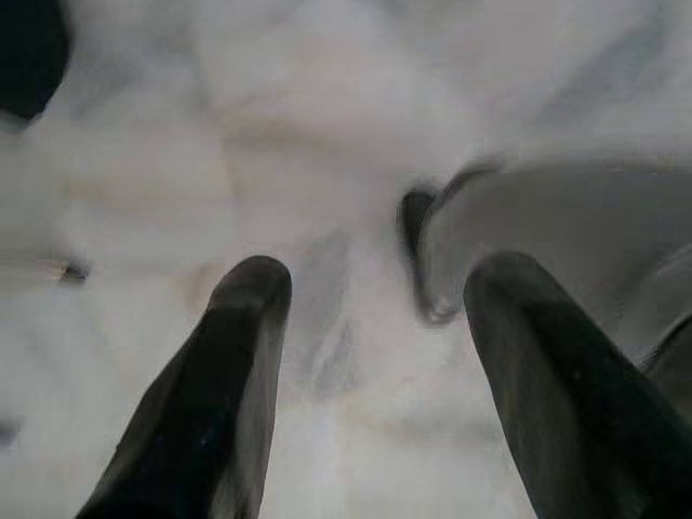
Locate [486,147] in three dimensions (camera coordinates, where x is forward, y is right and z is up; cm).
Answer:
(56.3, 17.9, 14.5)

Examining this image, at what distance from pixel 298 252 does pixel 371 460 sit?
345mm

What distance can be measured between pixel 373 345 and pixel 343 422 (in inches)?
5.41

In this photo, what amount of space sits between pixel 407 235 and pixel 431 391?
0.239m

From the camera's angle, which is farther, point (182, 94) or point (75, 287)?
point (75, 287)

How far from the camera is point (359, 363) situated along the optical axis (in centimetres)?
63.5

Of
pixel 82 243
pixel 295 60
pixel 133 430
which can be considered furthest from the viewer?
pixel 82 243

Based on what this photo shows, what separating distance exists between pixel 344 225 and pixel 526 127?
26.5 centimetres

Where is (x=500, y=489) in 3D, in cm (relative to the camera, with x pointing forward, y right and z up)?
(67.8, 23.8, -35.6)

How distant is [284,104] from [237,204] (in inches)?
5.72

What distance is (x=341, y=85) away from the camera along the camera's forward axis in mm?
548

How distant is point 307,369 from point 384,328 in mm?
130

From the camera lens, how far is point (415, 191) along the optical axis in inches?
22.80

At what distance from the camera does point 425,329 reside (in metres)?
0.618

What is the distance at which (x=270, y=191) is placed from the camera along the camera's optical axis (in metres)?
0.582

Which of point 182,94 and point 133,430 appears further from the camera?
point 182,94

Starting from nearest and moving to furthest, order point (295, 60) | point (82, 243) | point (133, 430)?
point (133, 430), point (295, 60), point (82, 243)

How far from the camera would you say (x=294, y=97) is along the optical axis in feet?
1.821

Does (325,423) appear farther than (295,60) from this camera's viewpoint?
Yes

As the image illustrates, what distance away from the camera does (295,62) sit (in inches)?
21.47

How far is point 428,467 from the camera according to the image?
2.215 ft

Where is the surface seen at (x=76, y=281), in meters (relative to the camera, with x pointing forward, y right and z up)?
(0.634, -0.395, -0.031)

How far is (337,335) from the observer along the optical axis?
62.7cm
